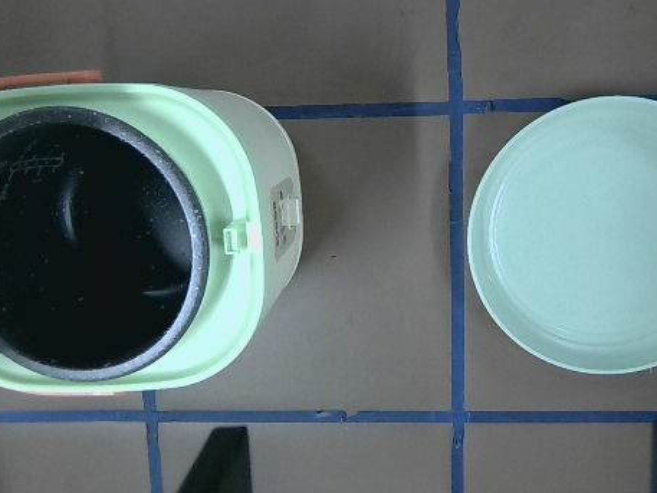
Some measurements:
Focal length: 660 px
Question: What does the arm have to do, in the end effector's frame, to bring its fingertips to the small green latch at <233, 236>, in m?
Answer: left 0.093, up 0.023, forward 0.170

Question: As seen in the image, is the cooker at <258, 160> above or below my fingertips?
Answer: above

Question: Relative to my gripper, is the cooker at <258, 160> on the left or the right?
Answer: left

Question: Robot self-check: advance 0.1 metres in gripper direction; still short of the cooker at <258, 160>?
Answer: yes

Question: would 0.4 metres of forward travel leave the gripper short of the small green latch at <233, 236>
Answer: no

